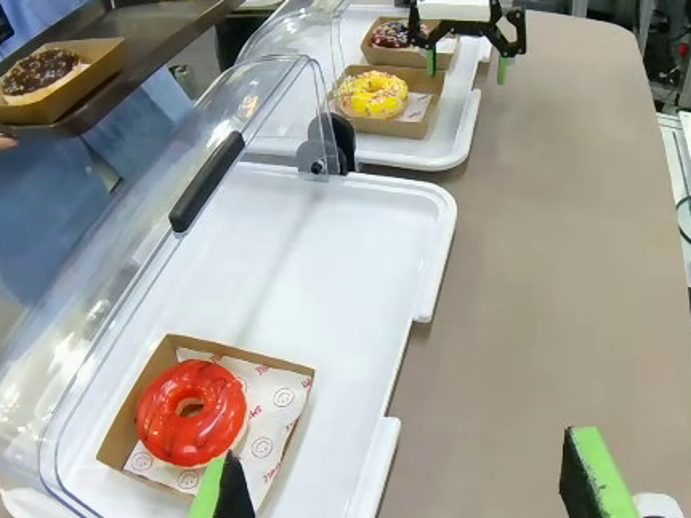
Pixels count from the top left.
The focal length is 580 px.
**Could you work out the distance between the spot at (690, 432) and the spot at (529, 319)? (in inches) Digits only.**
7.1

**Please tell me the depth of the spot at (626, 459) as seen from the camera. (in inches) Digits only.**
16.1

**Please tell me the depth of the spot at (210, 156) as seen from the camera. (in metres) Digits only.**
0.380

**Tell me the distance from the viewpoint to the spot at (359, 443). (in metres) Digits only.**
0.440

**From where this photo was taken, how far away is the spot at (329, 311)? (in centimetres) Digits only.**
53.3

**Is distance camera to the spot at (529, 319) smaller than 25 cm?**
No

